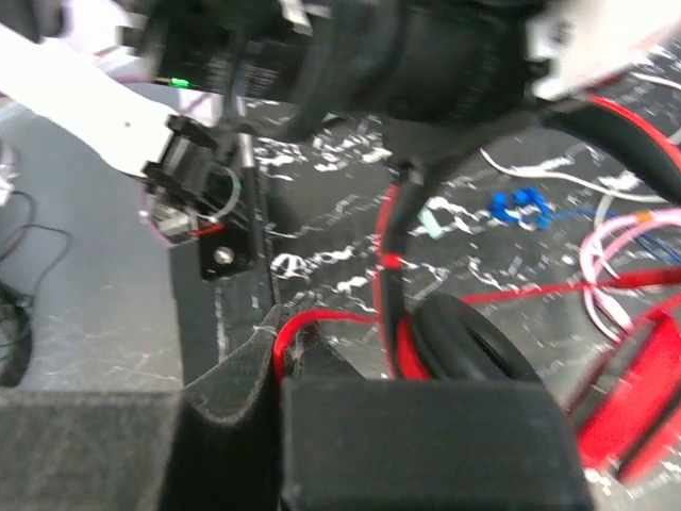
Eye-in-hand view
please estimate depth for pixel x=233, y=144
Round it. Say it as you would aloud.
Answer: Fifty-seven centimetres
Camera distance of pixel x=12, y=406? Round it. Say it as you would aloud.
Answer: Three centimetres
Given pixel x=676, y=169 and pixel x=310, y=45, return the one farther from the camera.
Answer: Pixel x=676, y=169
At what distance from the camera does pixel x=515, y=450 appear? Round it. Say it as you would aloud.
Answer: Three centimetres
Checking: how far is pixel x=249, y=315 from my camera right now? Round it. Say it as you would aloud.
Answer: Fifty centimetres
the depth at pixel x=228, y=165? Round it. Say it as you would aloud.
Answer: Fifty-five centimetres
Any idea how far pixel x=233, y=144 is from pixel x=228, y=165? Round it. Say it as you would aloud.
Answer: Three centimetres
